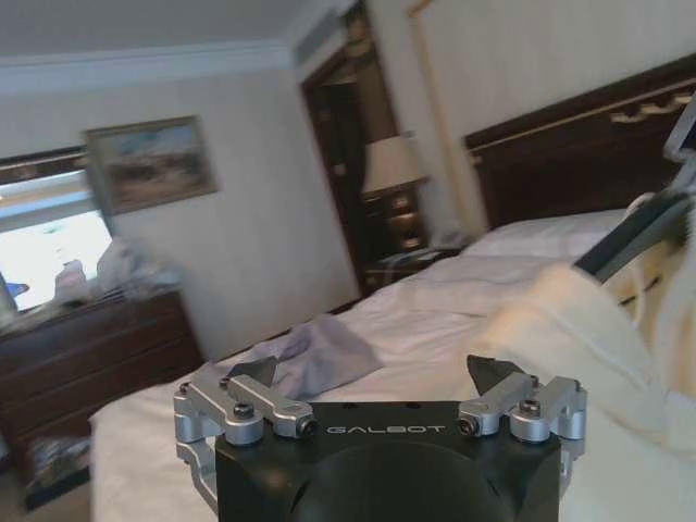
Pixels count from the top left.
Q1. distance from camera to the spot at (407, 186)? A rough figure will do. Tell me briefly.
A1. The depth at the spot at (407, 186) is 2.7 m.

Q2. Quick sanity check: the spot at (318, 41) more than 1.6 m out from the camera?
A2. Yes

Q3. How far back from the lens is the spot at (422, 203)? A rough figure will do. Use a full sentence.
A3. From where the picture was taken, the spot at (422, 203) is about 3.0 m away.

Q4. Depth to the spot at (245, 114), please. A rough figure will do. Use a full sentence.
A4. The spot at (245, 114) lies at roughly 3.6 m from the camera.

Q5. Range to the spot at (247, 285)? A rough figure will do. Use a full sentence.
A5. The camera is separated from the spot at (247, 285) by 3.6 m.

Q6. what depth is the spot at (158, 161) at
A rough figure will do. Use a full sentence.
A6. Relative to the camera, the spot at (158, 161) sits at a depth of 3.2 m.

